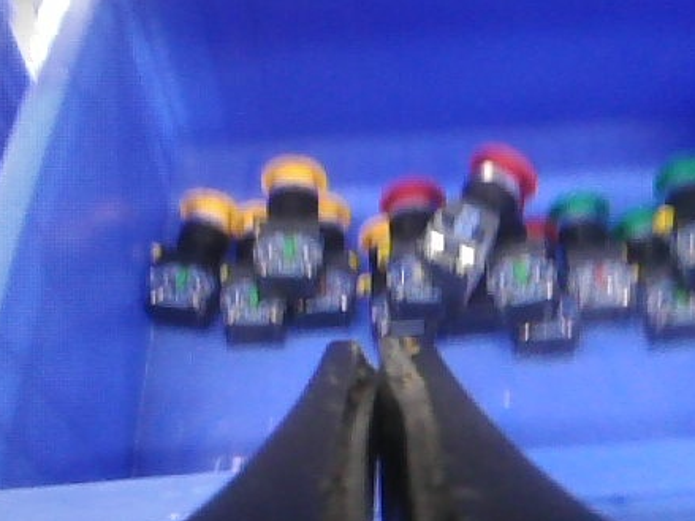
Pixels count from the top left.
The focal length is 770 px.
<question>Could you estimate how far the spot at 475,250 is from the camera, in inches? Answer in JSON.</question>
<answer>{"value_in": 14.5}</answer>
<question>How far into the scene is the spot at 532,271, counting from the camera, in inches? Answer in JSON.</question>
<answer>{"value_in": 15.6}</answer>
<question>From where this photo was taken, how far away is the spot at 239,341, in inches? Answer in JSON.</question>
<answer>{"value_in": 17.3}</answer>
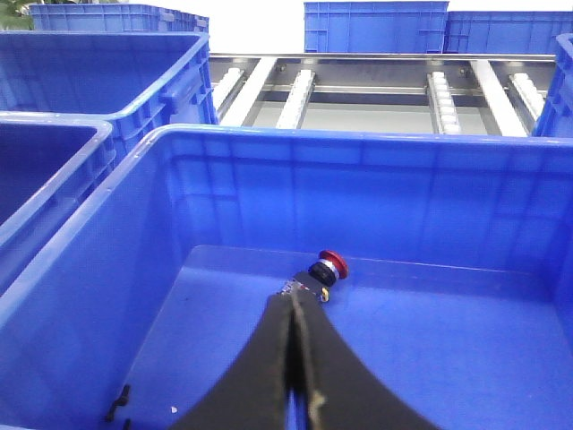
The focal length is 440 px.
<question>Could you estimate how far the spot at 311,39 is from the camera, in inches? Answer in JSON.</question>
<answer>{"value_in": 55.4}</answer>
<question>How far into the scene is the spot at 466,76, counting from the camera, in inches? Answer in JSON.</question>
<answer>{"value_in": 40.4}</answer>
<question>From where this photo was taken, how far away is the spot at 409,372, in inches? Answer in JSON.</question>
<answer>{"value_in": 15.6}</answer>
